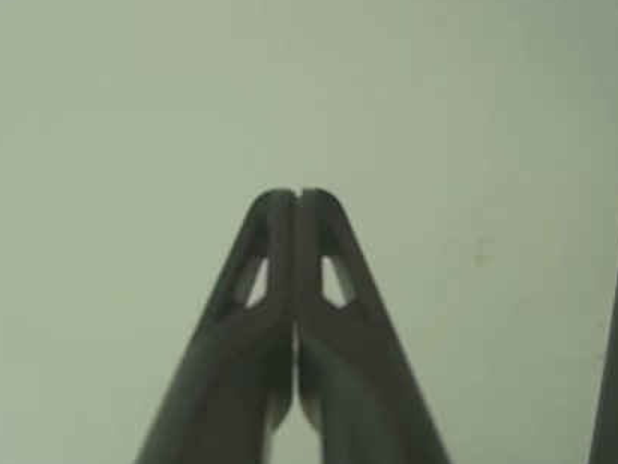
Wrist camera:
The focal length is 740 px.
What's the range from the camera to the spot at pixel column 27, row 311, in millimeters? I'd say 692 mm.
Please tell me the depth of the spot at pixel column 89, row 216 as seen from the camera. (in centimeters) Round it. Roughly 66 cm from the viewpoint.
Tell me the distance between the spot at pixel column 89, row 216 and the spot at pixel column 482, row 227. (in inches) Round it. About 15 in, straight-line.
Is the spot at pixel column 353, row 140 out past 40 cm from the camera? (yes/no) Yes
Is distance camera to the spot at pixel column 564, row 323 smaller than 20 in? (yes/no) No
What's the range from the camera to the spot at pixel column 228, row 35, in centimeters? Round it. That's 60 cm.
